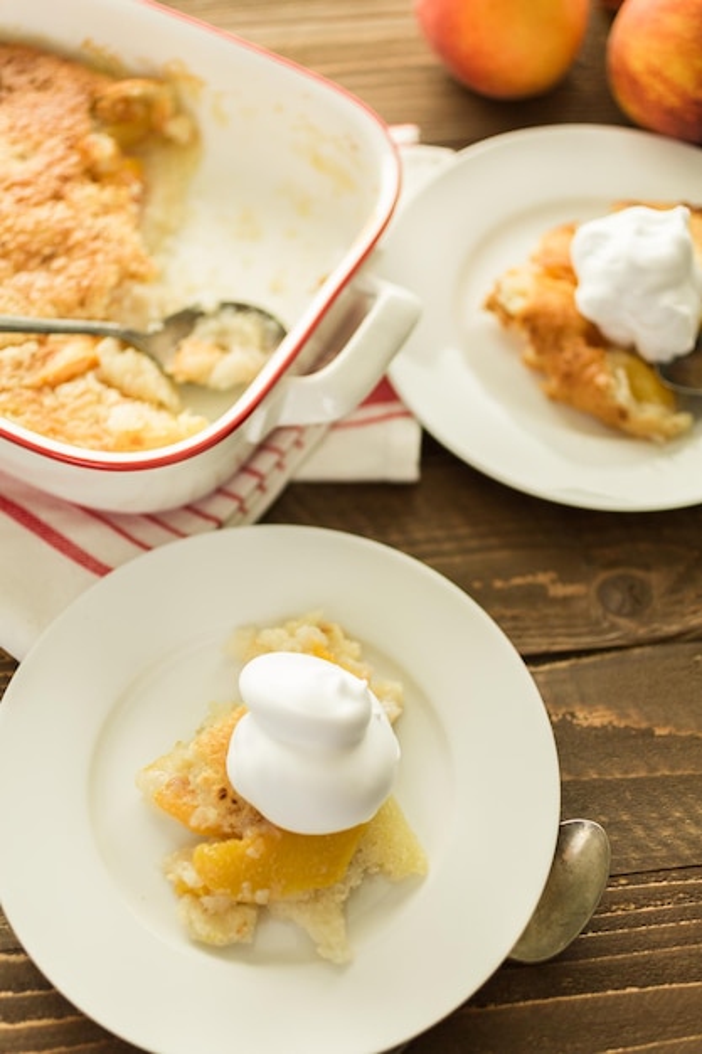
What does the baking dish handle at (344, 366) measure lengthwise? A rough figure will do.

roughly 3 inches

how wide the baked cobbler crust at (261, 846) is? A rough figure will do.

roughly 4 inches

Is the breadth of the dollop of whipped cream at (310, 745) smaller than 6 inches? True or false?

true

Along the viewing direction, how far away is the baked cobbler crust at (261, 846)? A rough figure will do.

roughly 25 inches

